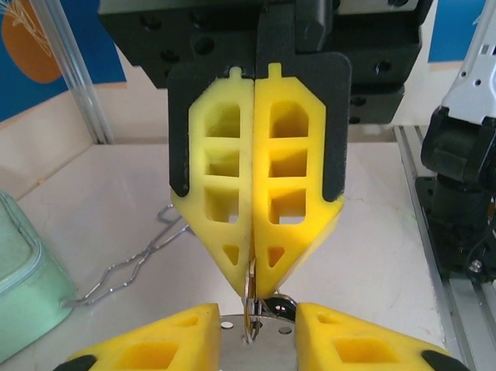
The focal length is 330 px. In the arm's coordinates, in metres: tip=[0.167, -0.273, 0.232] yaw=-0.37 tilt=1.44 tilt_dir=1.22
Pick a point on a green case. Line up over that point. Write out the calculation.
Green case: at (27, 284)
Going straight down, the gripper lands at: (260, 333)
Gap right in the picture: about -0.254 m
Gap up in the picture: about 0.164 m
Picture right, in the arm's axes = (cos(yaw), sin(yaw)) = (cos(-0.37), sin(-0.37)) = (0.932, -0.362)
Picture up, in the arm's axes = (-sin(yaw), cos(yaw)) = (0.362, 0.932)
Move = gap right * picture right + gap up * picture up = -0.254 * (0.932, -0.362) + 0.164 * (0.362, 0.932) = (-0.177, 0.245) m
Goal = tip + move = (0.167, -0.273) + (-0.177, 0.245) = (-0.010, -0.028) m
Length of the move = sqrt((-0.177)^2 + 0.245^2) = 0.302 m
Already lined up (within 0.02 m)? 0.302 >= 0.02, so no
